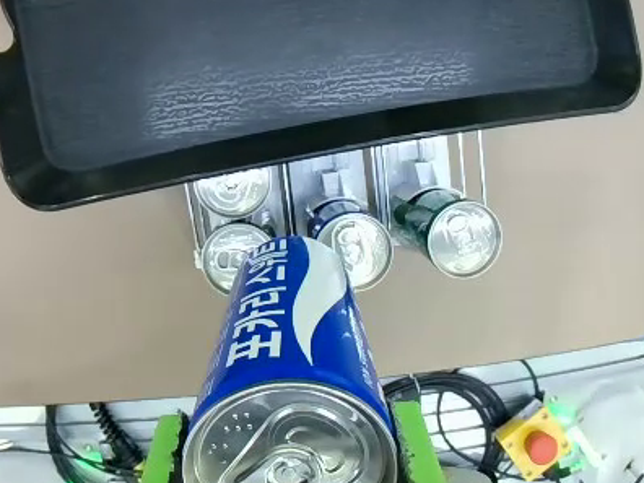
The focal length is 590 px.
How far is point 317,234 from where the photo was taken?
1.235 feet

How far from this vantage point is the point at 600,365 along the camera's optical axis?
73.3cm

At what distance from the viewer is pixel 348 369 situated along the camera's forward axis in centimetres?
13.7

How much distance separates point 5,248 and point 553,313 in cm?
53.9

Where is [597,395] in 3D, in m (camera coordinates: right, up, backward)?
(0.384, -0.203, -0.732)

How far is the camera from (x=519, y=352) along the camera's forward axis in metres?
0.563

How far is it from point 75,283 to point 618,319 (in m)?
0.549

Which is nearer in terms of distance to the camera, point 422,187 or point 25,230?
point 422,187

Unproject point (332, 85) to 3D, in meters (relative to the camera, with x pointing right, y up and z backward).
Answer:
(0.008, 0.092, -0.340)

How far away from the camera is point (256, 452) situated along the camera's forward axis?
12.3 cm

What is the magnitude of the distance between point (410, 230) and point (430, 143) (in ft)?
0.354

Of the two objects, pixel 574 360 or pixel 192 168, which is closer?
pixel 192 168

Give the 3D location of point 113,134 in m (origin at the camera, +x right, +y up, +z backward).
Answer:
(-0.125, 0.066, -0.337)

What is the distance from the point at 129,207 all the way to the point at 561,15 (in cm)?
38.4

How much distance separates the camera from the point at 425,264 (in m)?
0.537

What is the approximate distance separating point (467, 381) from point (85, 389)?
0.458m

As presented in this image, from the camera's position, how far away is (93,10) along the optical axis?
31.6 cm

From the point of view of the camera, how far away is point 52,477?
2.194 ft

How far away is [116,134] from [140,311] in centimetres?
23.2

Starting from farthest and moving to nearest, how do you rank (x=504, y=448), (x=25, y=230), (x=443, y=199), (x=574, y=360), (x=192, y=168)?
(x=574, y=360)
(x=504, y=448)
(x=25, y=230)
(x=443, y=199)
(x=192, y=168)

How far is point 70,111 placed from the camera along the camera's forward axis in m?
0.330

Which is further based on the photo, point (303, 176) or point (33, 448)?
point (33, 448)

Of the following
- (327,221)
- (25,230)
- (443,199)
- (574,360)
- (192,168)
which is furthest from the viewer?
(574,360)
